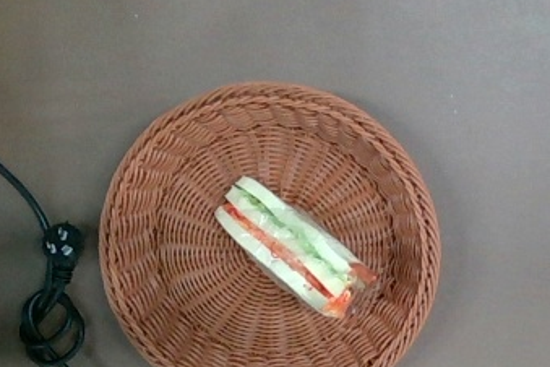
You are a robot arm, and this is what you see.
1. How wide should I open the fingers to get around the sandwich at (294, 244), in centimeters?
5 cm
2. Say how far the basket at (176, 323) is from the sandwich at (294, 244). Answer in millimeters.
169 mm
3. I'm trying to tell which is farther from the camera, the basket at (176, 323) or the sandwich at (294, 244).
The basket
